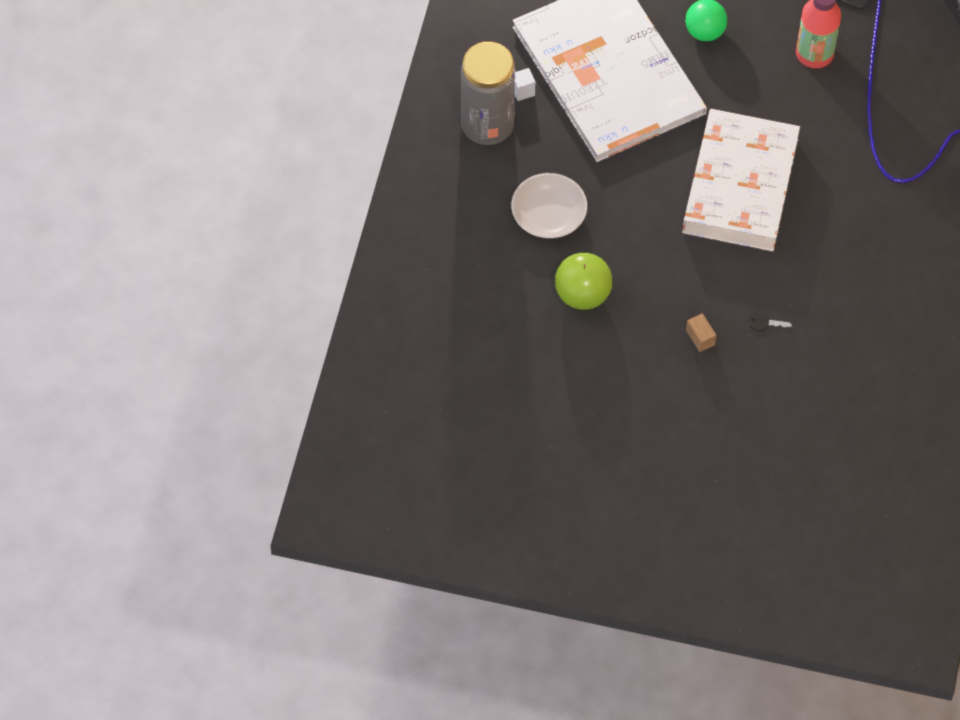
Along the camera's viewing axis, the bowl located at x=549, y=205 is 4.09 metres out.
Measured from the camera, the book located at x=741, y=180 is 4.07 metres away.
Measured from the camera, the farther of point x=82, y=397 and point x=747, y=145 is point x=82, y=397.
